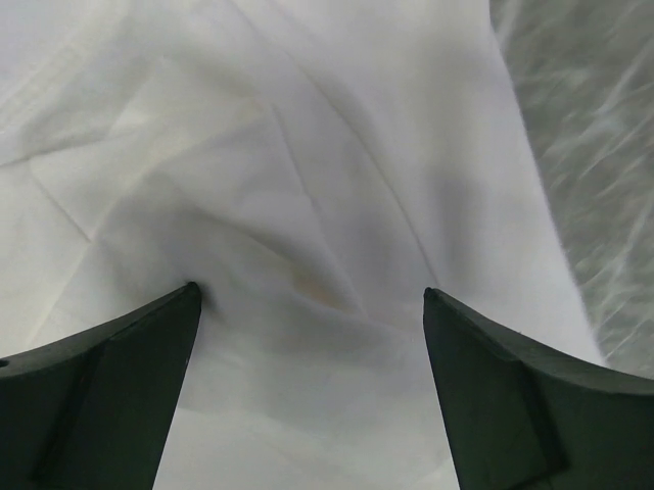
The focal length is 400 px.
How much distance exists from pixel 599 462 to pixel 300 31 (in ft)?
0.427

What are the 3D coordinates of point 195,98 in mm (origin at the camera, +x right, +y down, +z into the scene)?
(-42, -48, 127)

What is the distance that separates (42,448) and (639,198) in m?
0.237

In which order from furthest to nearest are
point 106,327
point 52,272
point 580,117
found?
point 580,117 → point 52,272 → point 106,327

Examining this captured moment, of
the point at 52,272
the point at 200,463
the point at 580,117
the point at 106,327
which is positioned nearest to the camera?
the point at 106,327

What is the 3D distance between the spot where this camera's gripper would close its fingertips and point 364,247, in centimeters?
3.1

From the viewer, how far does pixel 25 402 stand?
0.212 feet

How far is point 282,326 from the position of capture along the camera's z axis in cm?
16.5

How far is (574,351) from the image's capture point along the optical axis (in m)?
0.220

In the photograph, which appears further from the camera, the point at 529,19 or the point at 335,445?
the point at 335,445

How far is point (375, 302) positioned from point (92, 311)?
0.110 metres

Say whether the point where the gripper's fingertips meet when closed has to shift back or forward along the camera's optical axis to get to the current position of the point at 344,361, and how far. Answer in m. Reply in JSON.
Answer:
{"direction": "forward", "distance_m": 0.031}

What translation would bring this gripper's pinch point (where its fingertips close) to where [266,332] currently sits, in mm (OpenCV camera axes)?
(-18, 17, 15)

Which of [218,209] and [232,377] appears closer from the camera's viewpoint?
[218,209]

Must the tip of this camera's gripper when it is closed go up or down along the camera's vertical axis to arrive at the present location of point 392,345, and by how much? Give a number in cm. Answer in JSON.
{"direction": "down", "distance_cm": 2.7}

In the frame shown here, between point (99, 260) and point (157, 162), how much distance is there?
0.136 ft

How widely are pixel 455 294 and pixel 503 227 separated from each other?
0.037 meters

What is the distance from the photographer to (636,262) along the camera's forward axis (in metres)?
0.203

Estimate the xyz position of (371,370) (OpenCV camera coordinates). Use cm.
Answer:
(2.1, 5.7, 18.6)

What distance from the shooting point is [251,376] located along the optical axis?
17.2 cm

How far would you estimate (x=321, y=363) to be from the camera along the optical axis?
178mm

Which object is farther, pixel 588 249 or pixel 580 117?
pixel 588 249

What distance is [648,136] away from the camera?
0.173 m

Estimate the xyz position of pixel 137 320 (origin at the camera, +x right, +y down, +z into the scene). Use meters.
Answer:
(-0.050, 0.019, 0.106)

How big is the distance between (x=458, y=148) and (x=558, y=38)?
5.3 cm

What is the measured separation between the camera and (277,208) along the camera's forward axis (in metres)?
0.146

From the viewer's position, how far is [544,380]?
0.221 feet
